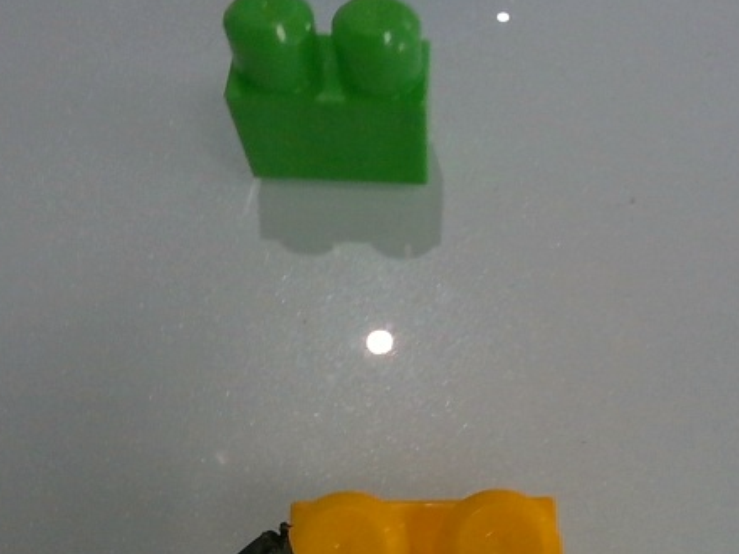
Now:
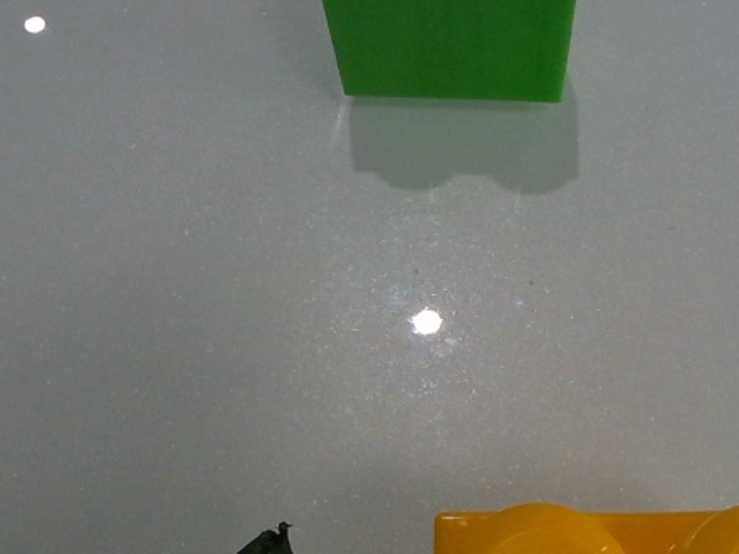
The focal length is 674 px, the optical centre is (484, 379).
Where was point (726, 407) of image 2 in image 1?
[540, 426]
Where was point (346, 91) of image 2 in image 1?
[255, 174]
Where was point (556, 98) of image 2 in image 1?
[423, 181]
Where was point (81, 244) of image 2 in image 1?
[32, 295]
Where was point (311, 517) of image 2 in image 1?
[214, 512]
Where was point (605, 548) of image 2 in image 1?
[386, 518]
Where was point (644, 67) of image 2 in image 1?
[498, 156]
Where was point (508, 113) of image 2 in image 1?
[386, 192]
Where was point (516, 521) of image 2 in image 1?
[329, 501]
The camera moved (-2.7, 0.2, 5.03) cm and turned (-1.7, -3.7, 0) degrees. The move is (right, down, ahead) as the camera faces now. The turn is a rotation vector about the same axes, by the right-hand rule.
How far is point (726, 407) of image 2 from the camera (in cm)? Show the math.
In image 1: (540, 426)
Lens distortion: small
Corrected for the turn = (540, 426) rotated by (1.7, 3.7, 0) degrees = (584, 406)
Shift in x = 584 - 726 = -142 px
Pixels from centre = 584 - 484 = 100 px
Depth = (focal length * move right - pixels from centre * move ahead) / shift = (674 * (-2.7) - 100 * 5.03) / (-142) = (-1819.8 - 503) / (-142) = -2322.8 / (-142) = 16.4 cm
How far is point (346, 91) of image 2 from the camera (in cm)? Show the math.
In image 1: (255, 174)
Lens distortion: small
Corrected for the turn = (255, 174) rotated by (1.7, 3.7, 0) degrees = (301, 156)
Shift in y = 156 - 91 = 65 px
Pixels from centre = 156 - 379 = -223 px
Depth = (focal length * move down - pixels from centre * move ahead) / shift = (674 * 0.2 - (-223) * 5.03) / 65 = (134.8 - (-1121.69)) / 65 = 1256.49 / 65 = 19.3 cm
